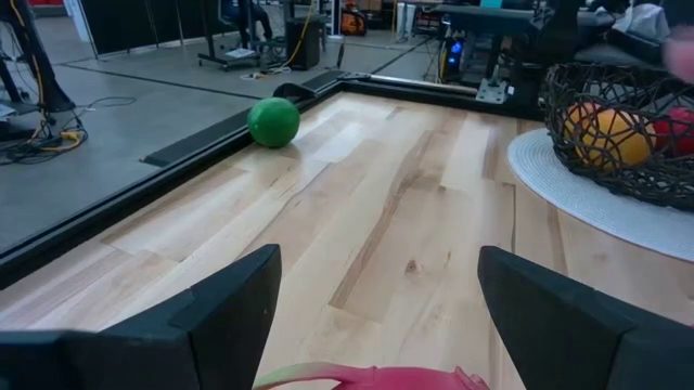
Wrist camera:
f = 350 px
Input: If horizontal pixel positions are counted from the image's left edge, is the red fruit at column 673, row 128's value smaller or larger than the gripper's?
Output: larger
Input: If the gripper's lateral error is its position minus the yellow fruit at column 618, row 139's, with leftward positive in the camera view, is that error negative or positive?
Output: positive
